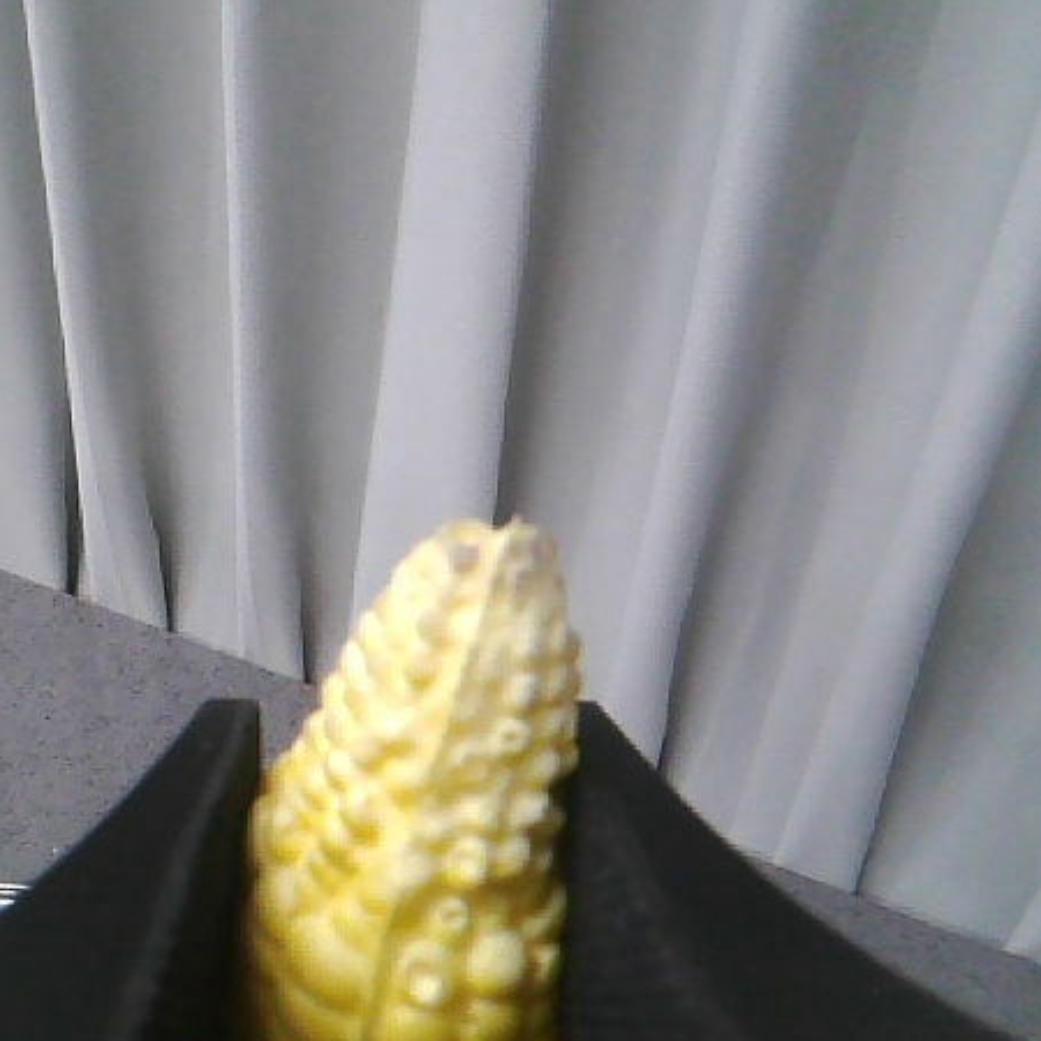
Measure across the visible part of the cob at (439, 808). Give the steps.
Real size ≈ 2.5 cm
Opposite edges: (257, 799), (560, 814)
Size in the image = √((560 − 257)² + (814 − 799)²) = 303 px
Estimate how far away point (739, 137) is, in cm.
49.3
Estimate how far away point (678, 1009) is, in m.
0.07
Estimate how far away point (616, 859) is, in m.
0.08
